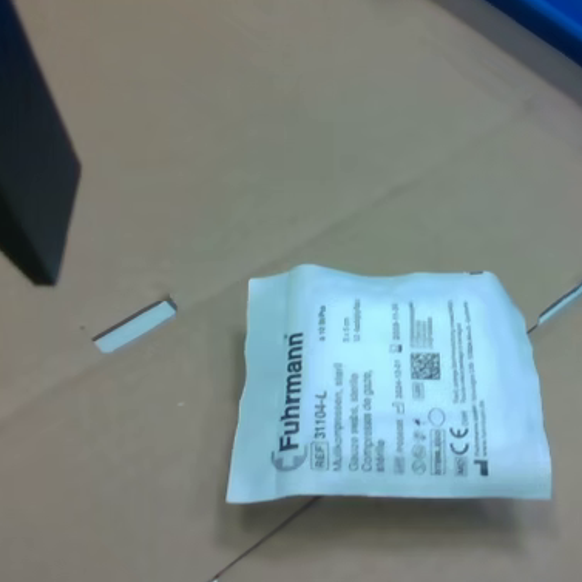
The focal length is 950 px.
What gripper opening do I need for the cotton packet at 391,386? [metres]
~0.083 m.

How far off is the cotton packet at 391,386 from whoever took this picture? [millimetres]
~265 mm.

